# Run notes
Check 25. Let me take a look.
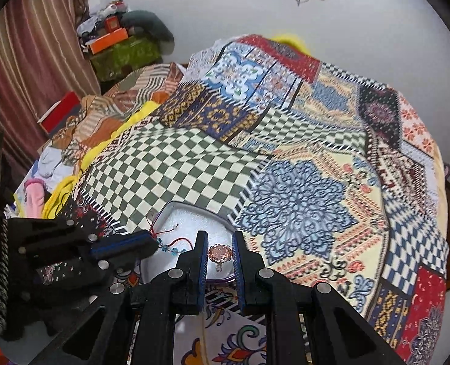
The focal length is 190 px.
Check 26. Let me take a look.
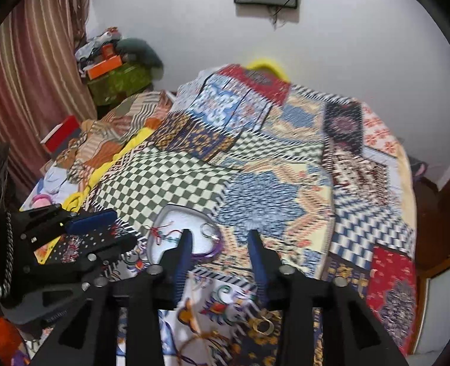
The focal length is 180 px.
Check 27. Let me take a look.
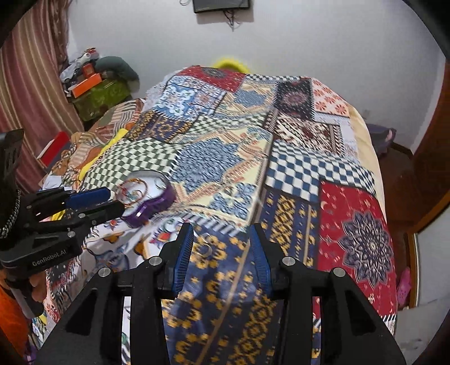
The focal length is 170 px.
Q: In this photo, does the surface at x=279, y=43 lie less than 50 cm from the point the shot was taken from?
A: No
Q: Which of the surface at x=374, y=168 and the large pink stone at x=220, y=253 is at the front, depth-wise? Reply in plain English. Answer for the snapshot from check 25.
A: Looks like the large pink stone at x=220, y=253.
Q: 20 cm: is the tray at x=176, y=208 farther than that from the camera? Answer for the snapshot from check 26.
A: Yes
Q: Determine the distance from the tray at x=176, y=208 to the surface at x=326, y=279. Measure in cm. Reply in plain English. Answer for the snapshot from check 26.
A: ~22.2 cm
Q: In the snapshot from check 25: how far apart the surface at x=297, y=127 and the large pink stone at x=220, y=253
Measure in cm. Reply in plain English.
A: Approximately 30.0 cm.
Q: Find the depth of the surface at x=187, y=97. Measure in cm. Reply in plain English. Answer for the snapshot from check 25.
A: Somewhere near 35.3 cm.
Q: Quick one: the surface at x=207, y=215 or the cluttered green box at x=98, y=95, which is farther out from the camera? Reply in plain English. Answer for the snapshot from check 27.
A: The cluttered green box at x=98, y=95 is more distant.
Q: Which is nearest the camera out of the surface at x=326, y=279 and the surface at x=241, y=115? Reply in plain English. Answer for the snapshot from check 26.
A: The surface at x=326, y=279 is nearer the lens.
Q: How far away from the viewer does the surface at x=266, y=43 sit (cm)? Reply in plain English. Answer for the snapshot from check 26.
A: Its depth is about 94.7 cm.
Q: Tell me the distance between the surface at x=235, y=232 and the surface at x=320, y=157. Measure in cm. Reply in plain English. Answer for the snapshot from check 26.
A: About 23.3 cm, straight-line.
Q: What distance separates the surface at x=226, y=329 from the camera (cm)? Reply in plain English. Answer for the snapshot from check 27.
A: About 11.6 cm.
